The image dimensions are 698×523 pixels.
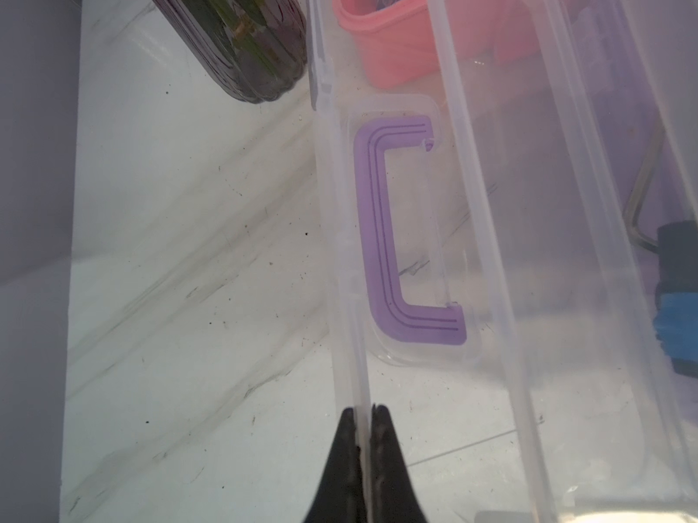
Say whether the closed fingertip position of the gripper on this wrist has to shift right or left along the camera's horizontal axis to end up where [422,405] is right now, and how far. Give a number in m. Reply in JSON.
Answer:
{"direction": "right", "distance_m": 0.049}

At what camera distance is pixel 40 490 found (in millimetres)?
313

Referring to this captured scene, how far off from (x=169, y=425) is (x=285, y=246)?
0.620 feet

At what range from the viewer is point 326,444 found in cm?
23.8

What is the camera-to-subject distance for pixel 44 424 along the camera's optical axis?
1.060ft

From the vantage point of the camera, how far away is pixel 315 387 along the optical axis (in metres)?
0.247

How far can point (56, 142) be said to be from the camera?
37.3 cm

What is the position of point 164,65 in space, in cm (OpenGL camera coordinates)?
(-21.9, 22.0, -36.5)

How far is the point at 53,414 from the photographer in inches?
12.90

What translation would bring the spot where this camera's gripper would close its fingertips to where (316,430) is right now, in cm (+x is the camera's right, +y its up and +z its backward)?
(-3.3, -7.9, -14.6)

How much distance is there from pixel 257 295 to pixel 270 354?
2.02 inches

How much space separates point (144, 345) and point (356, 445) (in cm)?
31.1

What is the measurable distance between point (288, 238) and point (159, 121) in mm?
221

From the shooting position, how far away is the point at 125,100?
0.376 metres

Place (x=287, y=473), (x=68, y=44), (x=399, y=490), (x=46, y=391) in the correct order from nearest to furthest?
(x=399, y=490)
(x=287, y=473)
(x=46, y=391)
(x=68, y=44)

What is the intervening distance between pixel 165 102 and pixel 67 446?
0.359 m

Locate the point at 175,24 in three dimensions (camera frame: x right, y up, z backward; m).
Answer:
(-0.137, 0.176, -0.240)

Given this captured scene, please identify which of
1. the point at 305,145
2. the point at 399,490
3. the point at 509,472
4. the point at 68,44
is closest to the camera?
the point at 399,490

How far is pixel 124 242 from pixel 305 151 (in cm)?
22.4

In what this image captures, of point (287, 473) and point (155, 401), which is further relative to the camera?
point (155, 401)

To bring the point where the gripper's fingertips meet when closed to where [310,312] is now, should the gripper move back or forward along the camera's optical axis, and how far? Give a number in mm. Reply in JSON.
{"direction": "forward", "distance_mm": 162}

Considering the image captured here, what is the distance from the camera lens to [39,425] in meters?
0.321

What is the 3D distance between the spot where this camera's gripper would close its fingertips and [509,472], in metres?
0.165

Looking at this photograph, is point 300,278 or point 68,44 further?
point 68,44

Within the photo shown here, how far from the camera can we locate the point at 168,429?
0.286m

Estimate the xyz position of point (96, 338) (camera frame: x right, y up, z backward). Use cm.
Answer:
(-26.4, -7.6, -33.0)

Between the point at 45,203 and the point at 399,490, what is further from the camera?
the point at 45,203
